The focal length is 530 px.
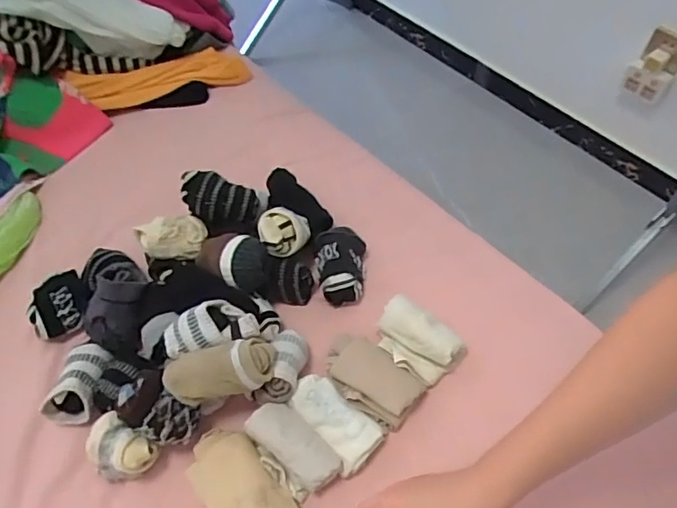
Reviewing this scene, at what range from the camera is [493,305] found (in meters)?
0.696

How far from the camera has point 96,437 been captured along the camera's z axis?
521mm

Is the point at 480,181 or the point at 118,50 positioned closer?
the point at 118,50

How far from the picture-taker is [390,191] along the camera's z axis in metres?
0.746

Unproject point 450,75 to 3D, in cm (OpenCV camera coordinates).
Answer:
(35.7, -56.9, 168.4)

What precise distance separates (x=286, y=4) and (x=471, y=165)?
85.6 centimetres

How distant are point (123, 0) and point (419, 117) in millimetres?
988

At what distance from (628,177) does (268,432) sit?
1.382 metres

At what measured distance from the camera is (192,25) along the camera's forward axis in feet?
2.981

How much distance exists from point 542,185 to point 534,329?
1.016m

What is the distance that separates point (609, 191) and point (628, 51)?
0.395 m

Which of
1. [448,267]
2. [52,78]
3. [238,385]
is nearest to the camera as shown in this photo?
[238,385]

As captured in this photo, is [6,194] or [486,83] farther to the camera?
[486,83]

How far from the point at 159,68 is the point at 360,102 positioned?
2.519 feet

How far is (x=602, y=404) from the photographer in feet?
1.227

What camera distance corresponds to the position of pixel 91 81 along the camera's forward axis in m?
0.812

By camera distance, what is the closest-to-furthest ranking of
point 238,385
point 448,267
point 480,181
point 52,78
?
point 238,385 < point 448,267 < point 52,78 < point 480,181

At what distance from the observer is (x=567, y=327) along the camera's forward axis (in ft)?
2.276

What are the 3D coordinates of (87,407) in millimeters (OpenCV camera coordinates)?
(-268, 164, 564)

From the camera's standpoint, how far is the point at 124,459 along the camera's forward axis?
1.662 feet

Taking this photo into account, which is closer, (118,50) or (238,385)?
(238,385)

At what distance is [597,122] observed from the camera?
1383 mm

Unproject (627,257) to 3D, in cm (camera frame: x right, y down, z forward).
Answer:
(65.9, 0.8, 120.4)
